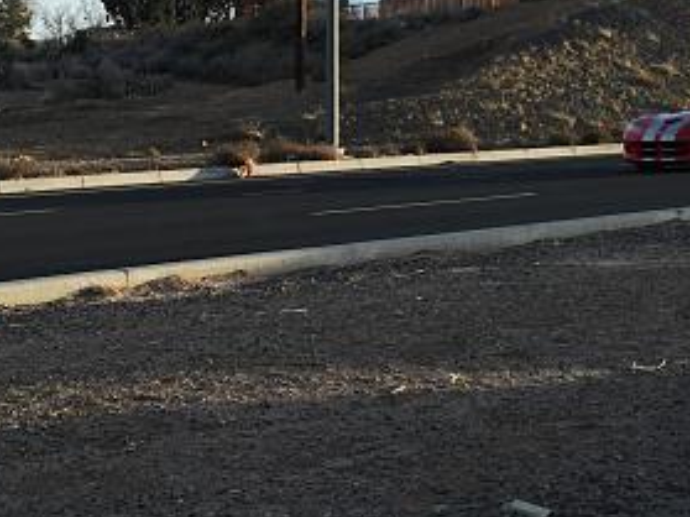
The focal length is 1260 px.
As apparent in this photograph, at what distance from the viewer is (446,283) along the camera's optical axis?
9.58 meters

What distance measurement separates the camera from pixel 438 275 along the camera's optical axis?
10037 mm

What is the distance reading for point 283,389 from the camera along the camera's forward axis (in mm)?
6130

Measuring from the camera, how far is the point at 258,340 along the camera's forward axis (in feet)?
24.3

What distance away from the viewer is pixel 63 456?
16.4 feet

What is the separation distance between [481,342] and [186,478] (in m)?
2.80

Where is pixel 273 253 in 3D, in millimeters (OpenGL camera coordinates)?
(-646, 46, -11382)

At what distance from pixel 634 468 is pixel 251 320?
12.1ft

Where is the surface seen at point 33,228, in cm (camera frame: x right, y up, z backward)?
(-369, 34, -1474)

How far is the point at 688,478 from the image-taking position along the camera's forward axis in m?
4.75

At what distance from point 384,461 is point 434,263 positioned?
607cm

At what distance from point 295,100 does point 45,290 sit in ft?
101

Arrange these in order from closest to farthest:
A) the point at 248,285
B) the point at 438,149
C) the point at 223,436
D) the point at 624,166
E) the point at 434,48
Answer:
the point at 223,436
the point at 248,285
the point at 624,166
the point at 438,149
the point at 434,48

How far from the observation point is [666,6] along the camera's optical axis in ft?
154

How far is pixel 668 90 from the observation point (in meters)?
40.9

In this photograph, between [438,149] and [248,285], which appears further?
[438,149]

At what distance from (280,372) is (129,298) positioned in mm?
3140

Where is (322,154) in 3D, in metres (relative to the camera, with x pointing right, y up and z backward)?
(-0.47, 2.18, -26.56)

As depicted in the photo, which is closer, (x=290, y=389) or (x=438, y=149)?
(x=290, y=389)

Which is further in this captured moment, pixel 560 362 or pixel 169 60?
pixel 169 60

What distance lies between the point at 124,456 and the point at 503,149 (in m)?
25.6

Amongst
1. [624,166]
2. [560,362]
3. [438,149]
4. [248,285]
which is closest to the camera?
[560,362]

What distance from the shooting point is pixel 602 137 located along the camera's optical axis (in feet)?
104
